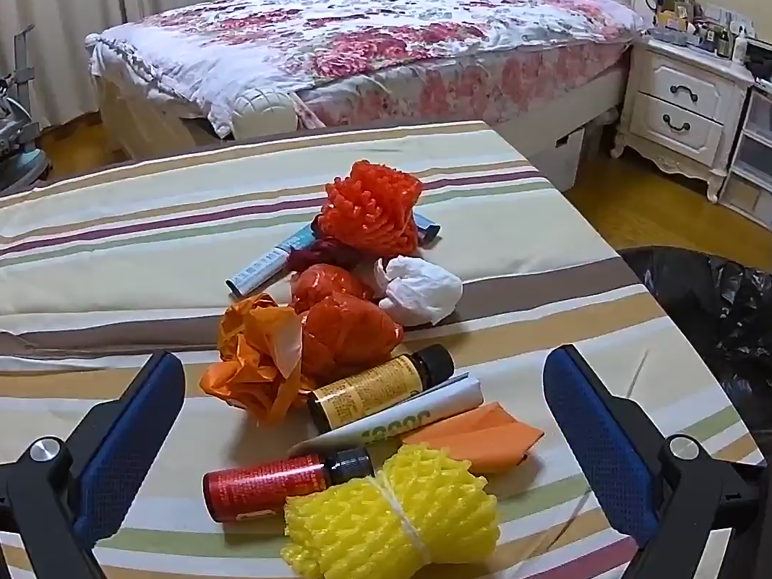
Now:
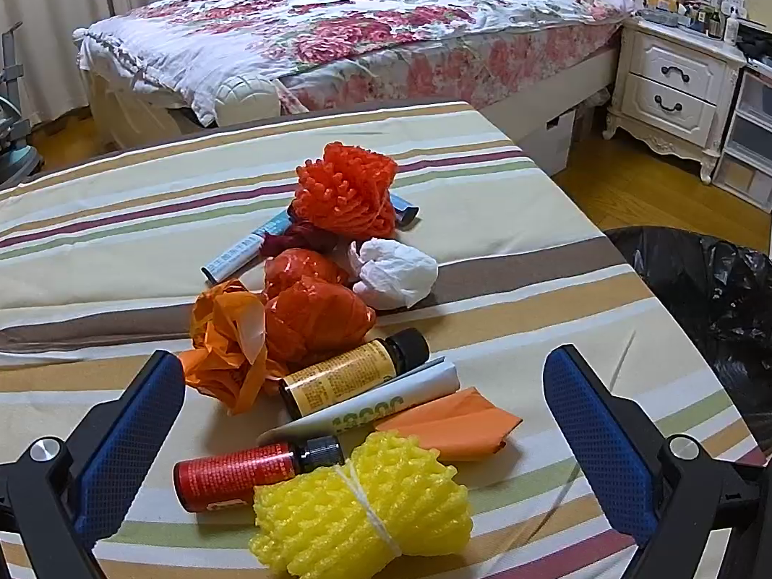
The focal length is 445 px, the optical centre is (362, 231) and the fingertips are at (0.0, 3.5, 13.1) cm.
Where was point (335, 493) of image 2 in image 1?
[371, 503]
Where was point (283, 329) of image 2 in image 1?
[314, 343]
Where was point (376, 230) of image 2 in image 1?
[400, 248]
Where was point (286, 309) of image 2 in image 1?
[317, 323]
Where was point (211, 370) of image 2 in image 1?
[243, 382]
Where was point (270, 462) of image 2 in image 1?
[302, 473]
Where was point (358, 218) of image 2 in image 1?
[384, 236]
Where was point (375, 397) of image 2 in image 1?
[404, 411]
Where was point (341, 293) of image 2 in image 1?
[371, 309]
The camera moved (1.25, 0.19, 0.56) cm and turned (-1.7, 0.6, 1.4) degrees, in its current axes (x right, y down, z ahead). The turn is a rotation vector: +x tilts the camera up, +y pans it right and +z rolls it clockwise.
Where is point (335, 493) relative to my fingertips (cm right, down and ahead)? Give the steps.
Same point in image 1: (371, 503)
Lens distortion: too large to triangulate
Depth by eye ≈ 12.6 cm
Right of the camera ≈ -0.9 cm
Down from the camera ≈ 8.5 cm
From the fingertips = (right, down, depth) - fingertips = (-0.9, 8.5, 12.6) - (0.0, 3.5, 13.1) = (-0.9, 5.0, -0.5) cm
Would closing now pinch that exact spot? no
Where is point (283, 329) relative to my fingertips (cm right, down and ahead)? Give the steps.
Same point in image 1: (314, 343)
Lens distortion: small
Corrected for the turn = (314, 343) rotated by (1.7, -0.6, -1.4) degrees = (312, 330)
Parallax in x = 312 - 283 = 29 px
Pixels from centre = 312 - 362 = -50 px
Depth = (focal length × move right - pixels from centre × move ahead) / parallax = (445 × 1.25 - (-50) × 0.56) / 29 = (556.25 - (-28)) / 29 = 584.25 / 29 = 20.1 cm
Right of the camera = (x - centre x) × depth / focal length = (283 - 362) × 20.1 / 445 = -3.6 cm
Down from the camera = (y - centre y) × depth / focal length = (329 - 231) × 20.1 / 445 = 4.4 cm
From the fingertips = (right, down, depth) - fingertips = (-3.6, 4.4, 20.1) - (0.0, 3.5, 13.1) = (-3.6, 0.9, 7.0) cm
Would closing now pinch that exact spot? no
